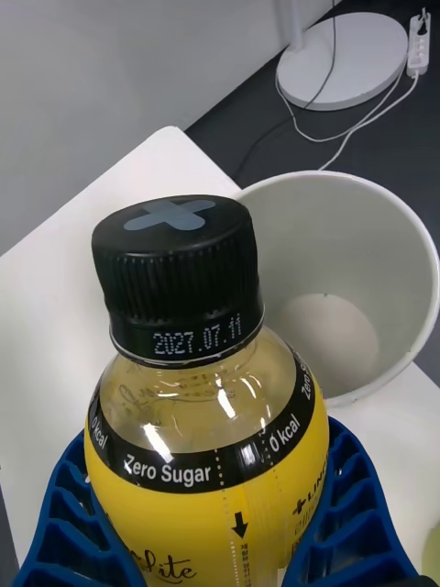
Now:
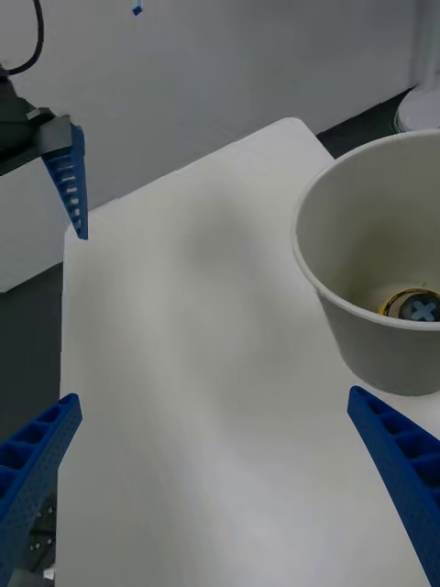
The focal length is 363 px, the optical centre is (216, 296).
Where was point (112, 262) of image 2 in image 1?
[19, 327]
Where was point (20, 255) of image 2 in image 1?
out of view
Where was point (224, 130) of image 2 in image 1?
[109, 130]
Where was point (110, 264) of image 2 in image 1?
[18, 330]
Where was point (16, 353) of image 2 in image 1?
out of view
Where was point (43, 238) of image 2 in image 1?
out of view
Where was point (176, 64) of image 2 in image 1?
[35, 71]
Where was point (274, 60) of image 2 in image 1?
[141, 47]
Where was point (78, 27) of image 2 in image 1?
out of view
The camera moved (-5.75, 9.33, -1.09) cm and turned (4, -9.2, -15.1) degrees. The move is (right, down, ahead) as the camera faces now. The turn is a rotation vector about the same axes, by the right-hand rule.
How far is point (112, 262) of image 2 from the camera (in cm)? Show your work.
In image 1: (19, 327)
Lens distortion: small
Without the rotation = (19, 327) rotated by (-4, 9.2, 15.1) degrees = (84, 308)
Parallax in y = 308 - 262 = 46 px
Pixels from centre = 308 - 296 = 12 px
Depth = (focal length * move down - pixels from centre * move ahead) / parallax = (363 * 9.33 - 12 * (-1.09)) / 46 = (3386.79 - (-13.08)) / 46 = 3399.87 / 46 = 73.9 cm
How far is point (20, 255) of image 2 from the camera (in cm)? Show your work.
In image 1: out of view, so can't triangulate
Depth ≈ 189.2 cm
